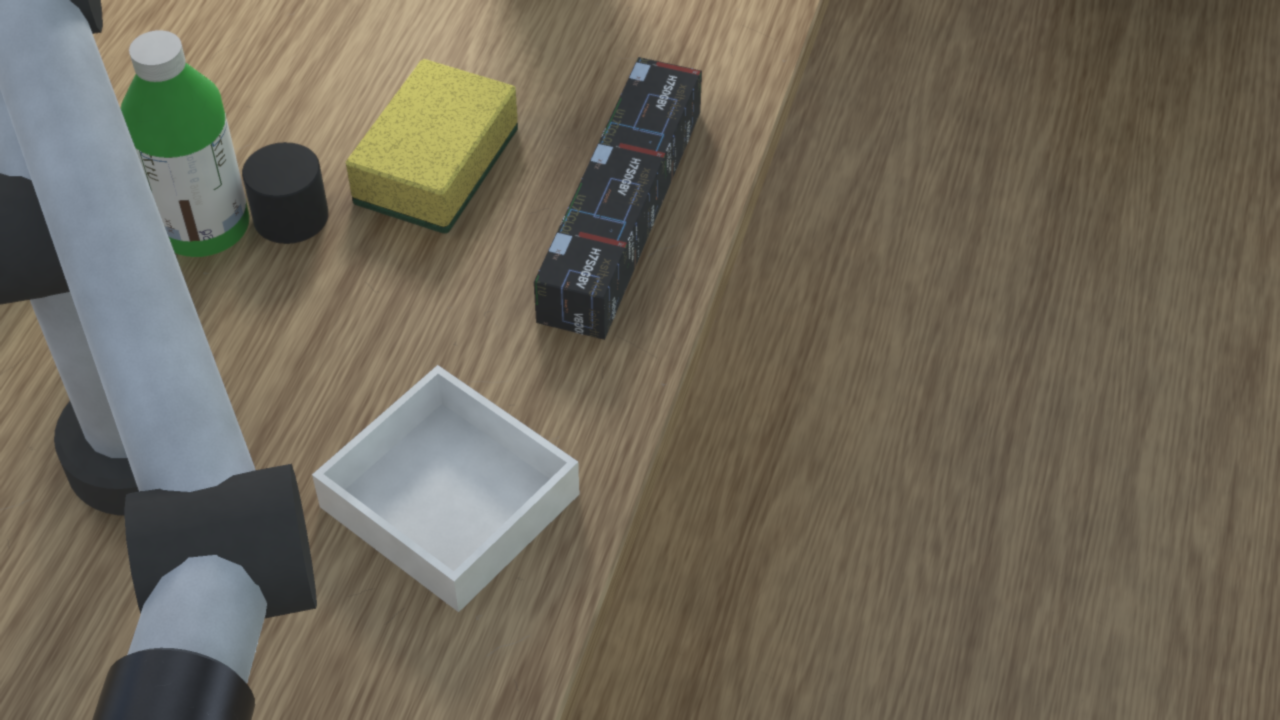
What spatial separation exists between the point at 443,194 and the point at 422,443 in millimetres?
173

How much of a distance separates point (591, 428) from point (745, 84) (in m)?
0.32

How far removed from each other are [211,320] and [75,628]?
0.22m

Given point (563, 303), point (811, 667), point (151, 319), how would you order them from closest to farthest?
point (151, 319) < point (563, 303) < point (811, 667)

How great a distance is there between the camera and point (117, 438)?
98.1cm

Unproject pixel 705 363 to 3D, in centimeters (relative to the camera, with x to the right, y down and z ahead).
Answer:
(7.3, 0.4, 198.3)

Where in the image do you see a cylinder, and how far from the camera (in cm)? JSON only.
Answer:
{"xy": [285, 192], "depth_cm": 111.1}

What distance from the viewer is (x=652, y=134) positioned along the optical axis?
1.15 m

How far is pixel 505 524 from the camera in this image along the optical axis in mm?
973

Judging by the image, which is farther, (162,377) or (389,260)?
(389,260)

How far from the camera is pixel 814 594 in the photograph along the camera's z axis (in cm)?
179.8

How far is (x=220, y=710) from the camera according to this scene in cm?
70.0

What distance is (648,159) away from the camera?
3.731ft

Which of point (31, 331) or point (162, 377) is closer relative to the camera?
point (162, 377)

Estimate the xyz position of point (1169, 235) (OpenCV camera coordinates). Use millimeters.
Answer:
(628, -148, 2108)

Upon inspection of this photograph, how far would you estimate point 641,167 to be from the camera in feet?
3.72

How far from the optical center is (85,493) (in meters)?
1.00

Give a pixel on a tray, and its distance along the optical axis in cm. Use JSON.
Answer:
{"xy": [447, 486], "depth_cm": 102.4}

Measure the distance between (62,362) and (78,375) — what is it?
1.1cm
